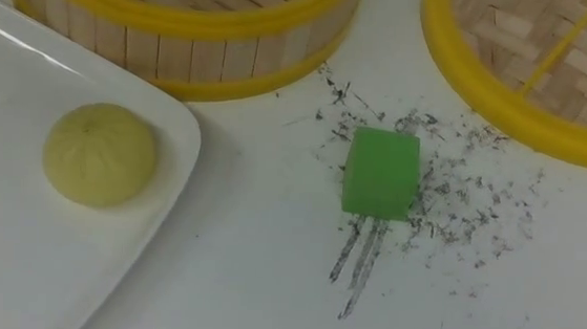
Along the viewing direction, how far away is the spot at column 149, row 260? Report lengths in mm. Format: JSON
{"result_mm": 481}
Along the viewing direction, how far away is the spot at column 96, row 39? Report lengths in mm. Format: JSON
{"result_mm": 526}
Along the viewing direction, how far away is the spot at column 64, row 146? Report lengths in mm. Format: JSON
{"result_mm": 466}
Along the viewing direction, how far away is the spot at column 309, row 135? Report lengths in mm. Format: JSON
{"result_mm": 545}
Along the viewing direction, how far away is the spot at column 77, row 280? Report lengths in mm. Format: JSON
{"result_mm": 465}
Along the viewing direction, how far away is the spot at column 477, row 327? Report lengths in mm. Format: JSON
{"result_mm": 486}
